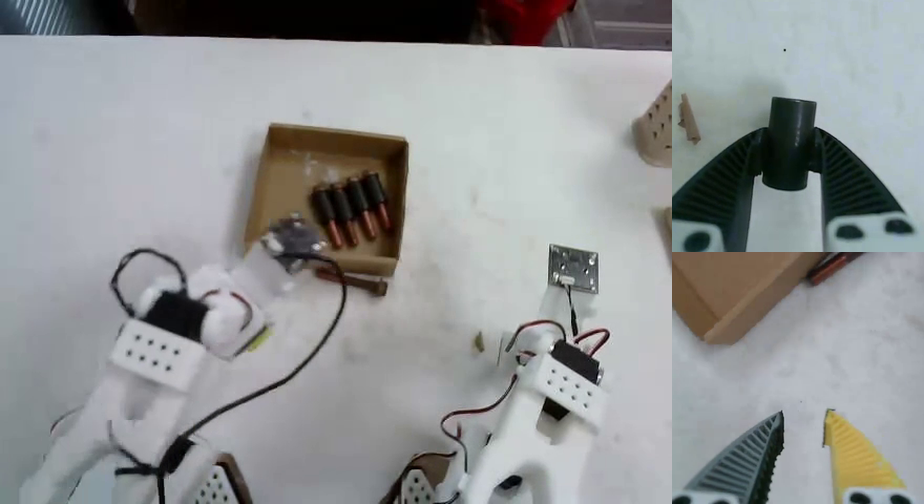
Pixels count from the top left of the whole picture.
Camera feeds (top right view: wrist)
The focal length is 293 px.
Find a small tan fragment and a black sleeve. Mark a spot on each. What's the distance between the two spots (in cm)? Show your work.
Small tan fragment: at (688, 118), depth ≈ 13.0 cm
Black sleeve: at (789, 144), depth ≈ 11.5 cm
Difference across the image ≈ 4.6 cm
Depth difference = 13.0 - 11.5 = 1.5 cm
Distance = √(difference across the image² + depth difference²) = √(4.6² + 1.5²) = 4.8 cm
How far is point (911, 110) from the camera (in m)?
0.138
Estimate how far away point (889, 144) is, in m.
0.140
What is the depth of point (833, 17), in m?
0.130
